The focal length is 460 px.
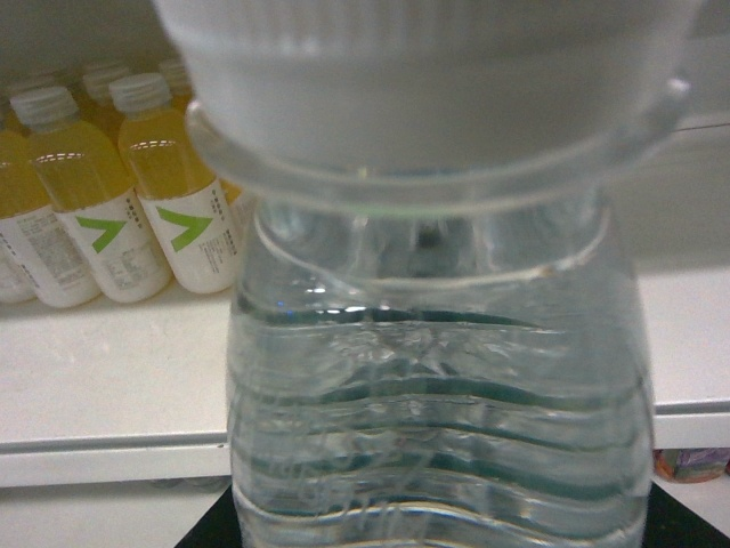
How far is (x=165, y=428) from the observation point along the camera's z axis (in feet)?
1.00

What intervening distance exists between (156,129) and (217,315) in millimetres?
156

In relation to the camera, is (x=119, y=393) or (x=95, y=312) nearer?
(x=119, y=393)

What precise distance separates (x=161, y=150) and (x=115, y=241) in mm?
95

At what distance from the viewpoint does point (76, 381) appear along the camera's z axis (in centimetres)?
35.2

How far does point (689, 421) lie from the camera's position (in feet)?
0.91

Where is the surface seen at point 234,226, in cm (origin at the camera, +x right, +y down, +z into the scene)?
(-11.9, -4.9, 39.1)

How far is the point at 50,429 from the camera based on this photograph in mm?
317

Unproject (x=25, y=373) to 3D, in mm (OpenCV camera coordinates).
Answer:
(-282, 74, 366)

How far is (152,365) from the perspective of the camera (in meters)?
0.35

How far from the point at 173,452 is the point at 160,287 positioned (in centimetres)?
17.6

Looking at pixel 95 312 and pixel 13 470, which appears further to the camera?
pixel 95 312

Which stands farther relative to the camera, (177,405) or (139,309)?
(139,309)

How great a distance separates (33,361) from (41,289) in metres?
0.07

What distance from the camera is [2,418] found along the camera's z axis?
330 millimetres

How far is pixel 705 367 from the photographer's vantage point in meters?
0.29

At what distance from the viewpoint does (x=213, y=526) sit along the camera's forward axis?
8.6cm
